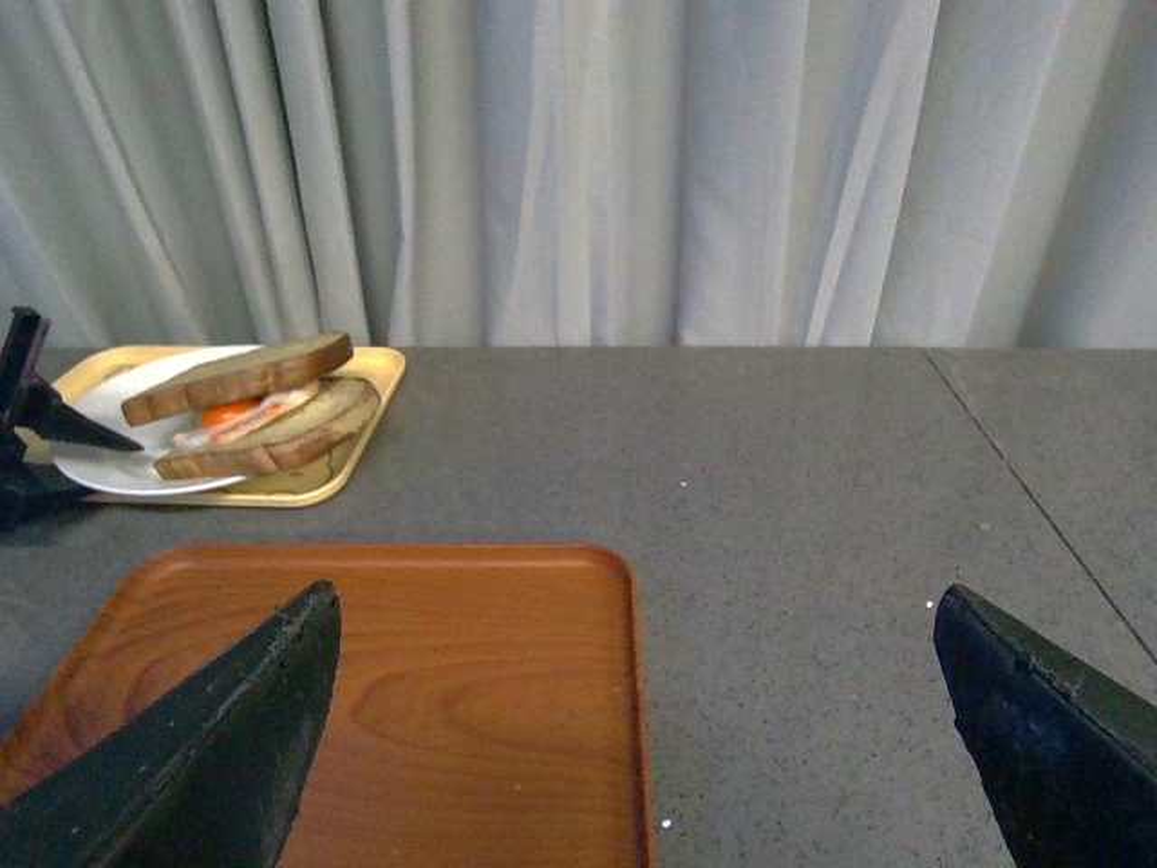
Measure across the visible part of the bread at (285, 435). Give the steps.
True size ≈ 13.3 cm
Edge pixels: (198, 477), (376, 392)
Size in pixels = √((376 − 198)² + (477 − 392)²) = 197 px
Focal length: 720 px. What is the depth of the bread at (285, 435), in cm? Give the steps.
Depth = focal length × true size / size in pixels = 720 × 13.3 / 197 = 48.6 cm
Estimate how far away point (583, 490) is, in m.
0.513
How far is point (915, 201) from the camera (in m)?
0.602
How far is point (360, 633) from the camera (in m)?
0.403
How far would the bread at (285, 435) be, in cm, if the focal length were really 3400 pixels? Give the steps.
Depth = focal length × true size / size in pixels = 3400 × 13.3 / 197 = 229.5 cm
